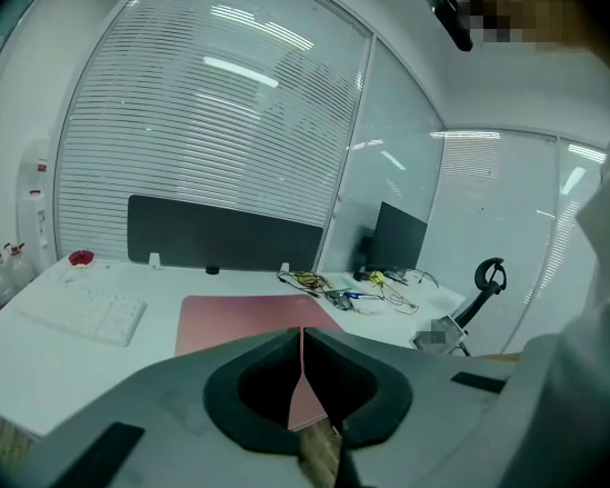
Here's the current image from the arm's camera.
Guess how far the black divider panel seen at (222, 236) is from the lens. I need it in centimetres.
approximately 58.5 cm
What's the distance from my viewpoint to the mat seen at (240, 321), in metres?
approximately 0.396 m
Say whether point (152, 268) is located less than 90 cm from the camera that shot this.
yes
